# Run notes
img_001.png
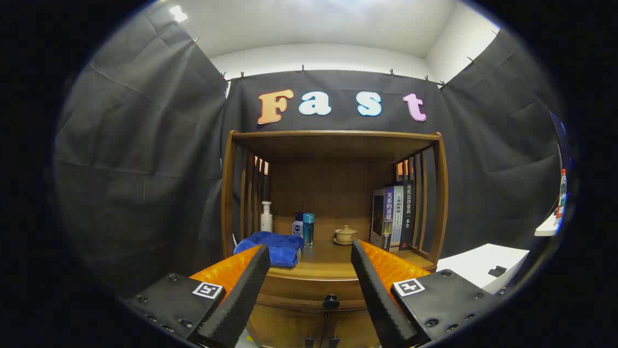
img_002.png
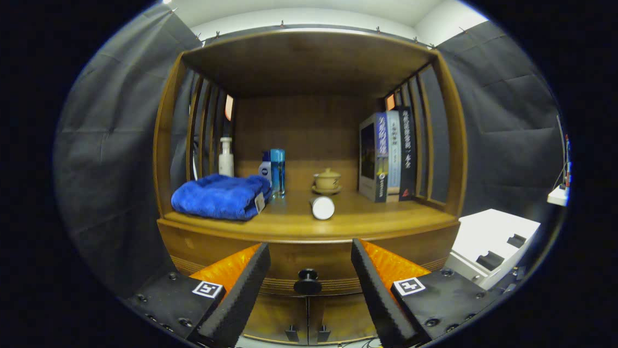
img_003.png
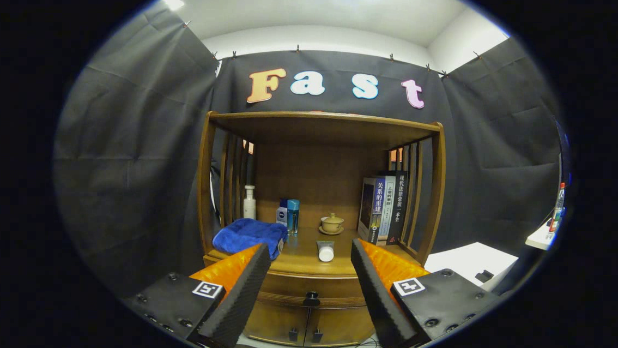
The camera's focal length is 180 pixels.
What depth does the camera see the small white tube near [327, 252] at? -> around 40.6 cm
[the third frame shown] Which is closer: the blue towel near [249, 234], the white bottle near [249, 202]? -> the blue towel
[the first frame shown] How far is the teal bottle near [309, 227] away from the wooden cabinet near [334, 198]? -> around 19.1 cm
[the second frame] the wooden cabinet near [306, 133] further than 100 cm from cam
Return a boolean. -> false
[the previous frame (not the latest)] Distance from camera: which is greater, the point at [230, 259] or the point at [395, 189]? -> the point at [395, 189]
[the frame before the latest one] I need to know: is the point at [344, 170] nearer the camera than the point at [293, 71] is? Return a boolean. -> false
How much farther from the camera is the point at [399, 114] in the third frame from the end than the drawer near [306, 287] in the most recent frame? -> 80.6 cm
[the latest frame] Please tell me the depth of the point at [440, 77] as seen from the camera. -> around 103.8 cm
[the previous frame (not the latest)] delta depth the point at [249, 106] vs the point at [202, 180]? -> around 25.1 cm
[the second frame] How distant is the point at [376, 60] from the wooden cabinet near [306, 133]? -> around 35.5 cm
